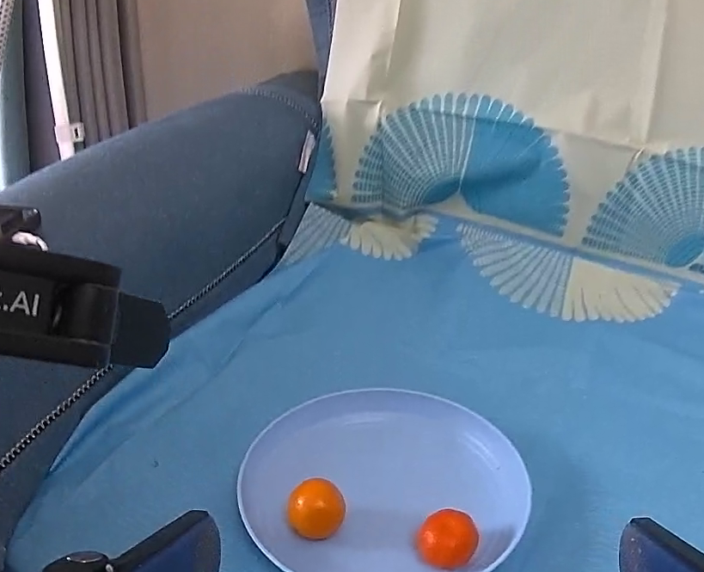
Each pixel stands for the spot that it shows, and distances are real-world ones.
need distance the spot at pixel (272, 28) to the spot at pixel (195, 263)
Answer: Approx. 0.557 m.
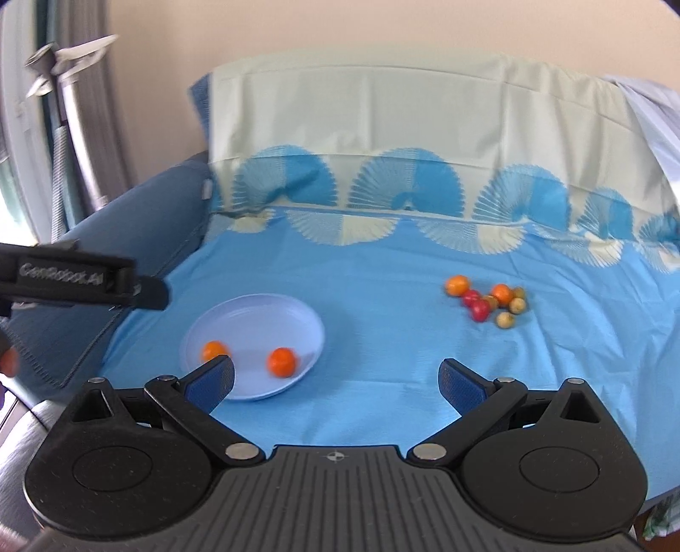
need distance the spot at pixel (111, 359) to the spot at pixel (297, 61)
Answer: Approx. 0.708 m.
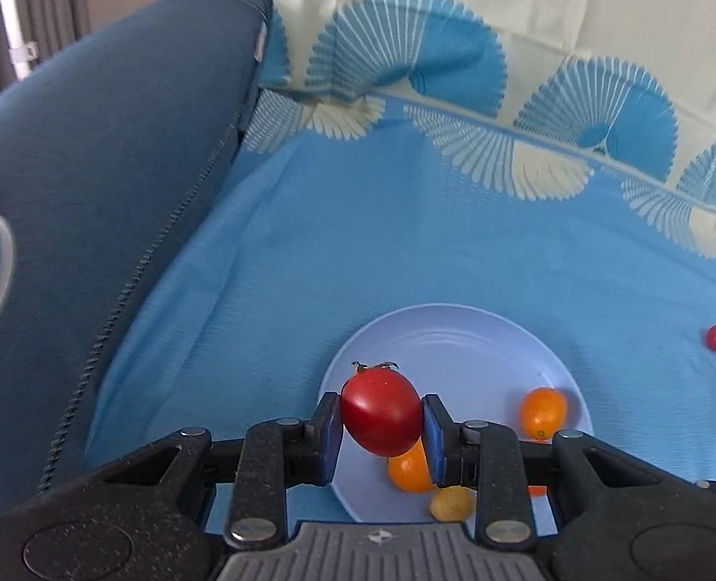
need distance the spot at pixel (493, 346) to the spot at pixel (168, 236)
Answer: Approx. 0.276 m.
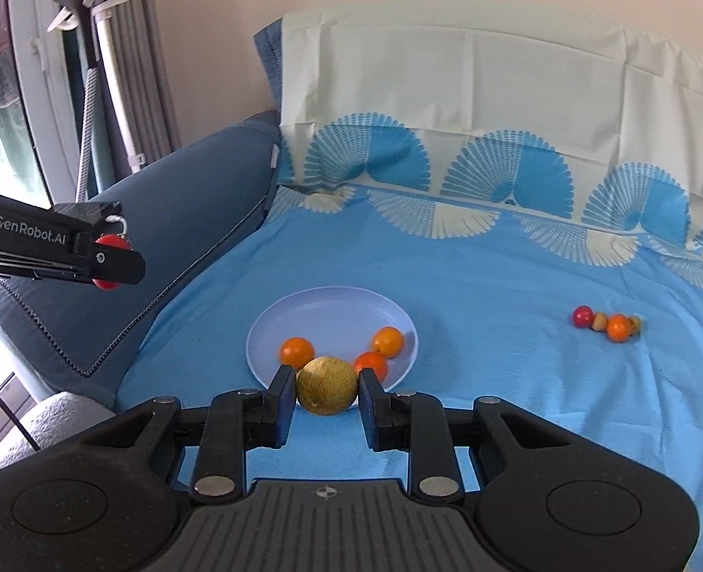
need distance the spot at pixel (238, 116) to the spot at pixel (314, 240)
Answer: Approx. 0.591 m.
